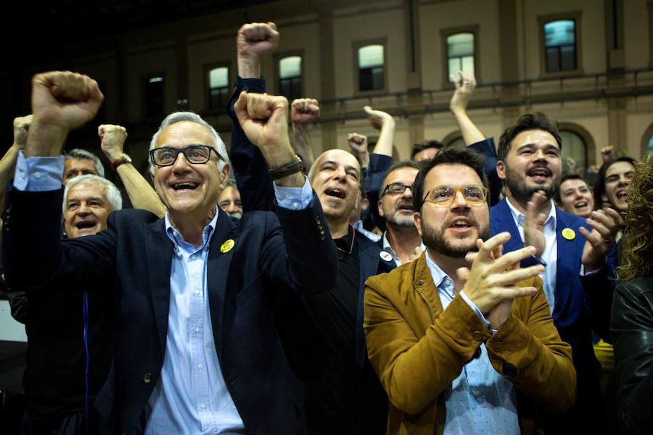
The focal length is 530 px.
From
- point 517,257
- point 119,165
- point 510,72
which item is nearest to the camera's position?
point 517,257

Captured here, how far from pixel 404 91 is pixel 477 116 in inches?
91.0

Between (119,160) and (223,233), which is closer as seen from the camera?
(223,233)

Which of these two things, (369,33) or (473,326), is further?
(369,33)

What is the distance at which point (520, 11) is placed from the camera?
14.9 metres

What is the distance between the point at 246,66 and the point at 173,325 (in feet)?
3.80

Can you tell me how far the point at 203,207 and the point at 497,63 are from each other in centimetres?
1514

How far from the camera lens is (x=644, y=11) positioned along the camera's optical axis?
14078 mm

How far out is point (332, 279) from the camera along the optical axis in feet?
5.77

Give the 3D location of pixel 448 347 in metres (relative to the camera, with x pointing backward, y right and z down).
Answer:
(-1.67, 0.39, 0.41)

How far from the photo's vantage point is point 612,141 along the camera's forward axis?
14.4 meters

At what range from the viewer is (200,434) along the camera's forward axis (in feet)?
5.95

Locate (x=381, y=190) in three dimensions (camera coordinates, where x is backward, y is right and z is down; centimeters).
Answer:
(-345, 36, -18)

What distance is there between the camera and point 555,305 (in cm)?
271

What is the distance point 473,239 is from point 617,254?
117 cm

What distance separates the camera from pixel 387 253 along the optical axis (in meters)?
2.77

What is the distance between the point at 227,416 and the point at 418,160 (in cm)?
301

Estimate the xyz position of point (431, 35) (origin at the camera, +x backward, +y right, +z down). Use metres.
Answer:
(-15.70, 3.14, -5.43)

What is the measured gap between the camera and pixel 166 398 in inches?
73.6

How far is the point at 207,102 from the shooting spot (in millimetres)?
18703

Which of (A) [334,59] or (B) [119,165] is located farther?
(A) [334,59]

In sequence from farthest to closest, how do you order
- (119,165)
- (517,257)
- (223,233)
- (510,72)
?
1. (510,72)
2. (119,165)
3. (223,233)
4. (517,257)

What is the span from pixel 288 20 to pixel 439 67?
519 cm
